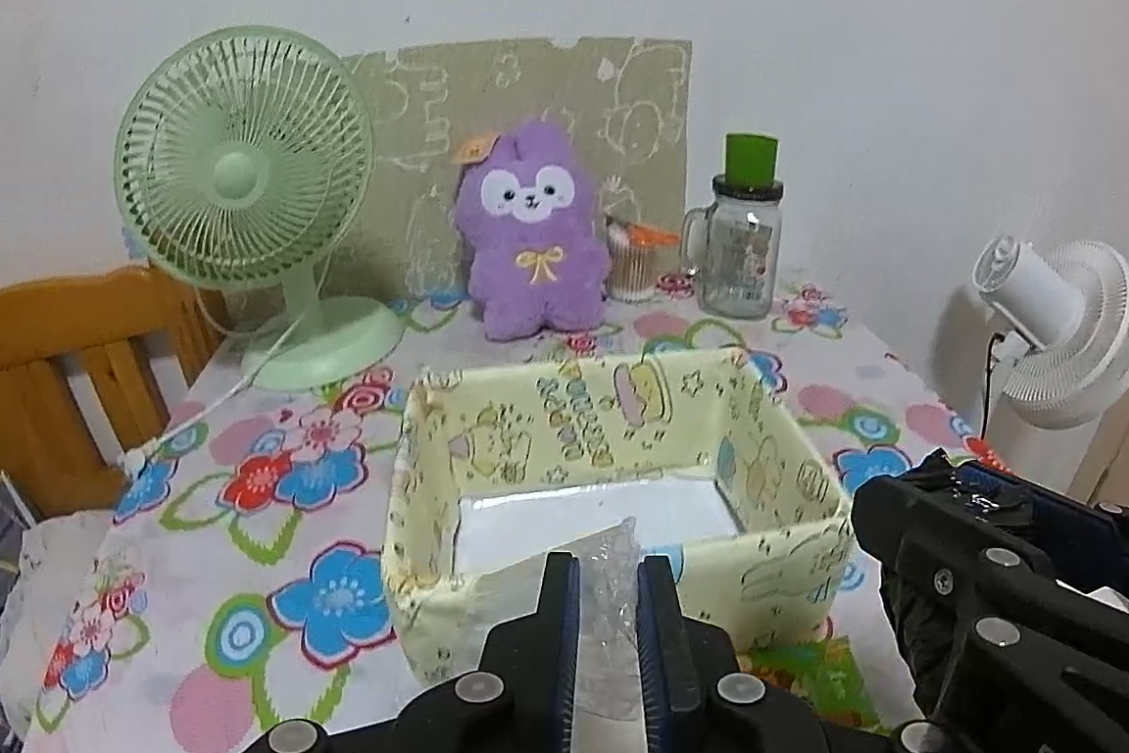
What's the depth to the purple plush toy located at x=534, y=240? Report lengths in centimeters. Roughly is fine.
About 54 cm
Estimate the distance that separates the white fan located at x=1062, y=327 and the green desk fan located at x=250, y=189. Report lengths in centimeters. Roughly is fine.
About 91 cm
Does the purple plush toy located at x=534, y=240 fit in 28 cm of space side to side?
Yes
Judging from the image, how far is the purple plush toy located at x=534, y=240 from the green lid located at x=750, y=160? Report lengths in centimeters. Roughly is fine.
About 22 cm
Looking at this photo, what's the depth of the green lid located at x=750, y=160? Report lengths in centimeters. Roughly is fine.
About 53 cm
Say which is more distant from the camera: the green desk fan located at x=250, y=189 or the white fan located at x=1062, y=327.
The white fan
